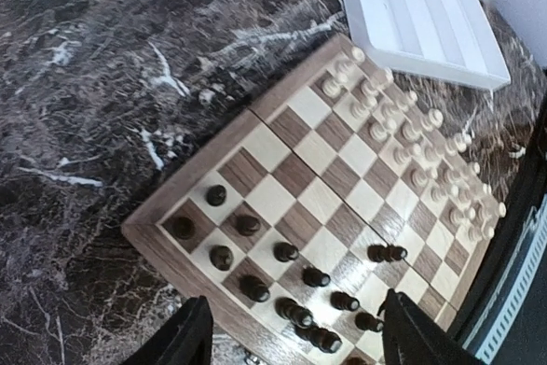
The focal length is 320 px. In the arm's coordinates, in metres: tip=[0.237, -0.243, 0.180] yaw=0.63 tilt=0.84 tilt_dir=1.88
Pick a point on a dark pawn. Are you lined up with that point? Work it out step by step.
Dark pawn: at (313, 276)
Spot straight below the gripper: (233, 281)
Gap right in the picture ≈ 0.061 m
Gap up in the picture ≈ 0.002 m
Picture right, in the arm's axes = (cos(yaw), sin(yaw)) = (cos(0.63), sin(0.63)) = (0.808, 0.589)
Picture up, in the arm's axes = (-sin(yaw), cos(yaw)) = (-0.589, 0.808)
Move = gap right * picture right + gap up * picture up = 0.061 * (0.808, 0.589) + 0.002 * (-0.589, 0.808) = (0.048, 0.038) m
New position = tip + move = (0.237, -0.243) + (0.048, 0.038) = (0.285, -0.205) m
Distance to move = sqrt(0.048^2 + 0.038^2) = 0.061 m
Lined up (within 0.02 m)? 0.061 >= 0.02, so no
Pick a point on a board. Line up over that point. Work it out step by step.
Board: at (299, 164)
Spot straight below the gripper: (233, 281)
Gap right in the picture ≈ 0.053 m
Gap up in the picture ≈ 0.094 m
Picture right, in the arm's axes = (cos(yaw), sin(yaw)) = (cos(0.63), sin(0.63)) = (0.808, 0.589)
Picture up, in the arm's axes = (-sin(yaw), cos(yaw)) = (-0.589, 0.808)
Move = gap right * picture right + gap up * picture up = 0.053 * (0.808, 0.589) + 0.094 * (-0.589, 0.808) = (-0.013, 0.107) m
New position = tip + move = (0.237, -0.243) + (-0.013, 0.107) = (0.224, -0.136) m
Distance to move = sqrt((-0.013)^2 + 0.107^2) = 0.108 m
Lined up before moving (within 0.02 m)? 0.108 >= 0.02, so no
